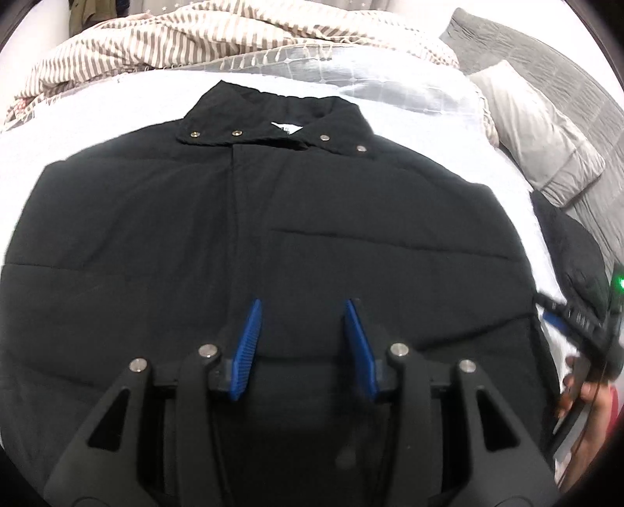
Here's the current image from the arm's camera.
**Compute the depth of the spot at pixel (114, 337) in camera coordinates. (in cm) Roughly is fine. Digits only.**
10

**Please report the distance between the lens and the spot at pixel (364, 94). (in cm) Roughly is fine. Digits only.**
43

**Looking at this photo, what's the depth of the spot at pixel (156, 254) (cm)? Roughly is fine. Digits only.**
13

